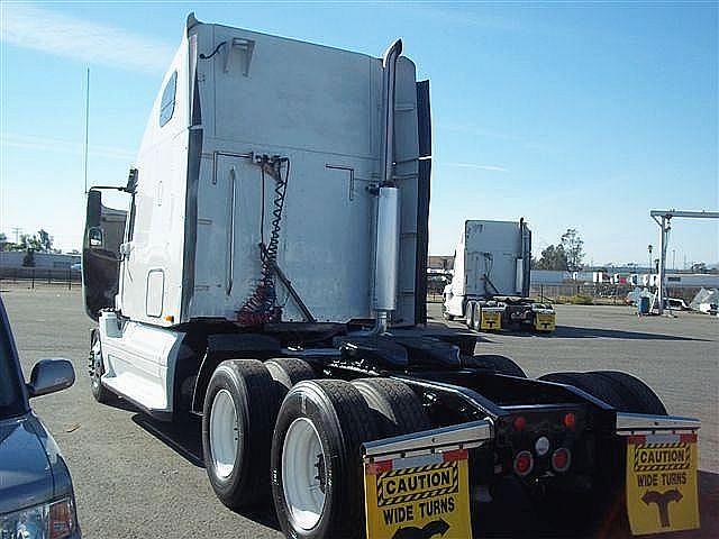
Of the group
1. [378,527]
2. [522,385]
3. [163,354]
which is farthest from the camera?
[163,354]

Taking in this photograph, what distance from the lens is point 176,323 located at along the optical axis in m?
7.28

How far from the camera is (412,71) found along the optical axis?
8.13 m

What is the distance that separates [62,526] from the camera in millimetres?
3117

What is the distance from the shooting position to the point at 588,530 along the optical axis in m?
5.46

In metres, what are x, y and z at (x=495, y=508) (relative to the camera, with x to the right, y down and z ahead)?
(1.05, 1.83, 6.11)

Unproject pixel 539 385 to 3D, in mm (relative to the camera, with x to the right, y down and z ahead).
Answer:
(1287, 830, 5691)

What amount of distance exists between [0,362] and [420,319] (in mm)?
4675

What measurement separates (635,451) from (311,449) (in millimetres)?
2017

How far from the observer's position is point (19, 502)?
2977 mm

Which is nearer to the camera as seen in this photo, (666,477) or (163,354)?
(666,477)

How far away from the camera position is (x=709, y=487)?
6.69 metres

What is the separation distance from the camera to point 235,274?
24.2 ft

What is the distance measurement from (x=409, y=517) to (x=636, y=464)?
5.27ft

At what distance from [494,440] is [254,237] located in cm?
368

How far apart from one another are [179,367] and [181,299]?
614mm

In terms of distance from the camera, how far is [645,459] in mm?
4938

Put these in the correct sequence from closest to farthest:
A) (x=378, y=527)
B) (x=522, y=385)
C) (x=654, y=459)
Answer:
(x=378, y=527), (x=654, y=459), (x=522, y=385)

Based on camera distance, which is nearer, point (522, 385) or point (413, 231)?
point (522, 385)

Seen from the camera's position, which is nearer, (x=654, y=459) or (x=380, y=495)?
(x=380, y=495)

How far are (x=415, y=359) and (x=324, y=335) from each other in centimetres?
150

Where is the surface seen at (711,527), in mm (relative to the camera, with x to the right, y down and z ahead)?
(2451, 1795, 5551)

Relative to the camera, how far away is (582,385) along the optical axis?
19.3ft
